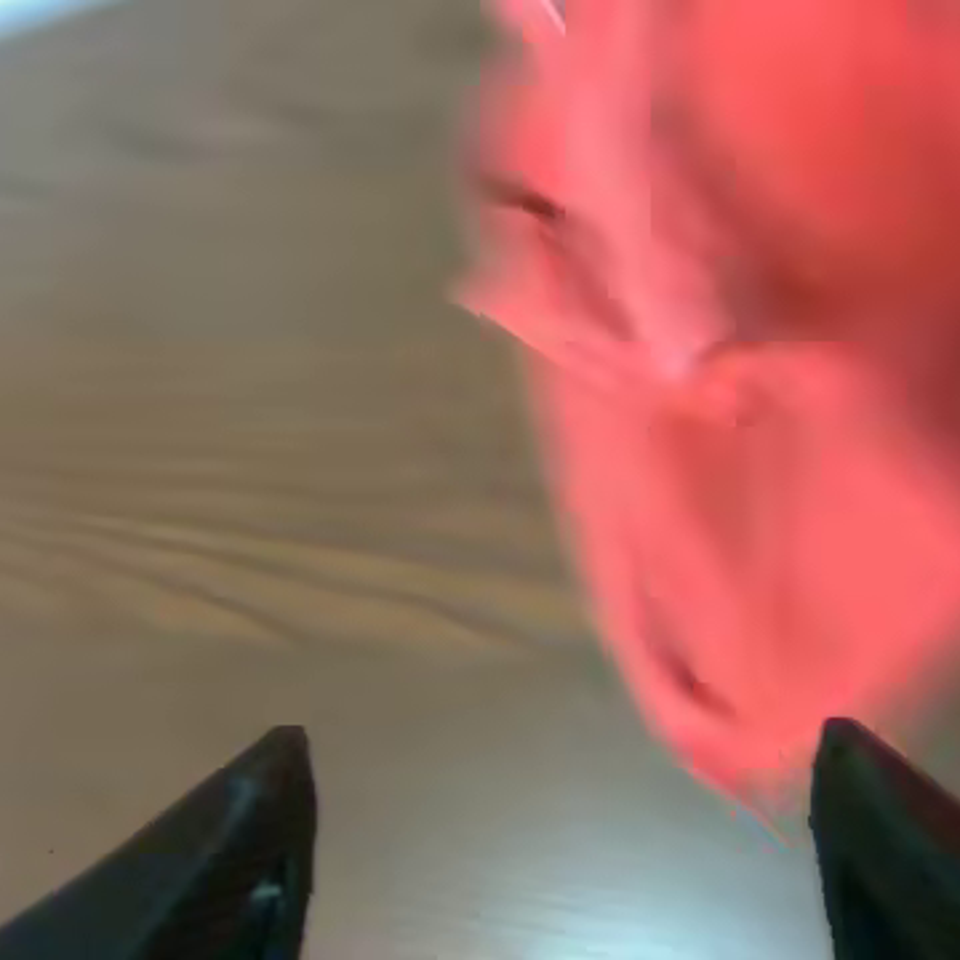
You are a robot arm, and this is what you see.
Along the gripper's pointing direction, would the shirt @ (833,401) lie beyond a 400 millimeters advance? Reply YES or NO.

NO.

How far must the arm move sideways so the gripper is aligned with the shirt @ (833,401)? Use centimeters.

8.3 centimeters right.

